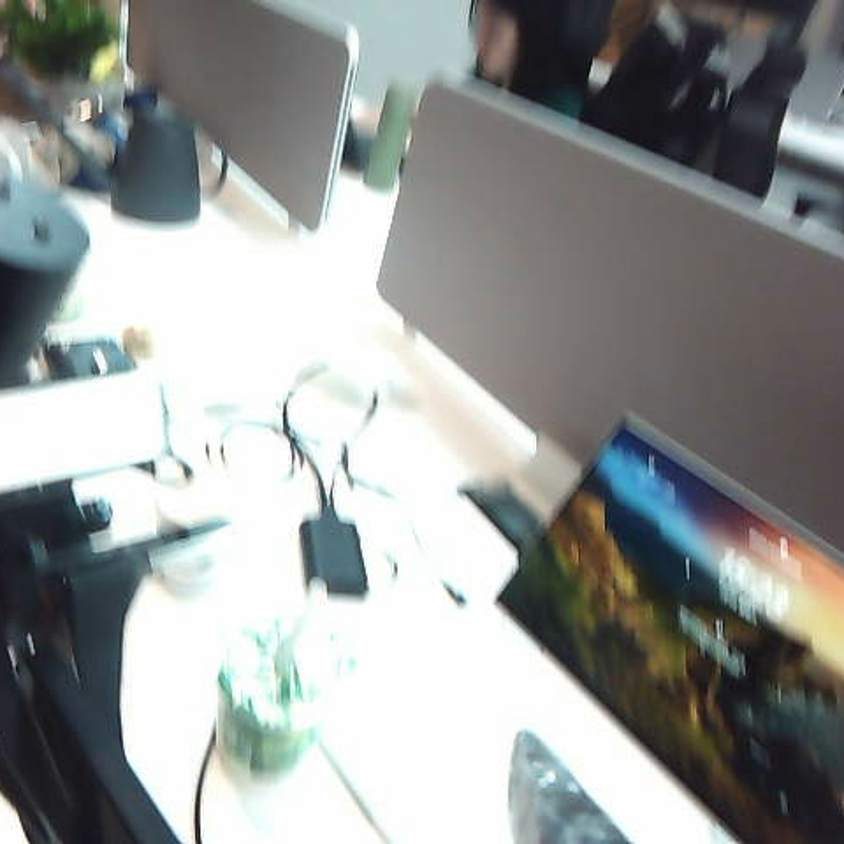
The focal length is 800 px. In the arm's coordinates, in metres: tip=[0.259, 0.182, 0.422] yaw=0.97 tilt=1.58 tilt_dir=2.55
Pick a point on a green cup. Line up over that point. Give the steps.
Green cup: at (268, 695)
Where the gripper would land: below the picture
Gap right in the picture ≈ 0.029 m
Gap up in the picture ≈ 0.259 m
Picture right, in the arm's axes = (cos(yaw), sin(yaw)) = (cos(0.97), sin(0.97)) = (0.565, 0.825)
Picture up, in the arm's axes = (-sin(yaw), cos(yaw)) = (-0.825, 0.565)
Move = gap right · picture right + gap up · picture up = 0.029 · (0.565, 0.825) + 0.259 · (-0.825, 0.565) = (-0.197, 0.170) m
Target = tip + move = (0.259, 0.182) + (-0.197, 0.170) = (0.062, 0.352) m
Length of the move = √((-0.197)² + 0.170²) = 0.260 m
Lined up already (within 0.02 m)? 0.260 ≥ 0.02, so no
